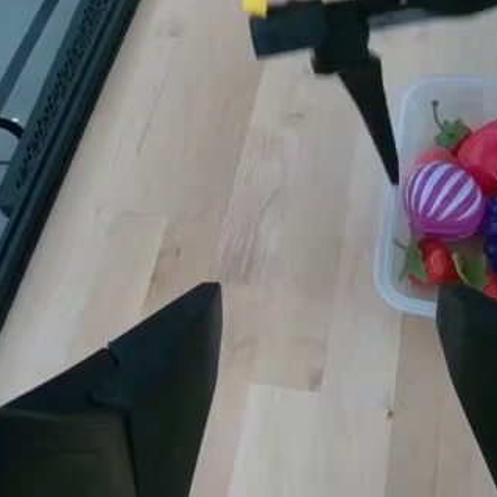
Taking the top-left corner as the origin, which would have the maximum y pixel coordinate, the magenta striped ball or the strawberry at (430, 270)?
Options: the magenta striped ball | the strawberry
the strawberry
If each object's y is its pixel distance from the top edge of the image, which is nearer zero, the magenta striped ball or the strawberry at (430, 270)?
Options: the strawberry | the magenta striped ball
the magenta striped ball
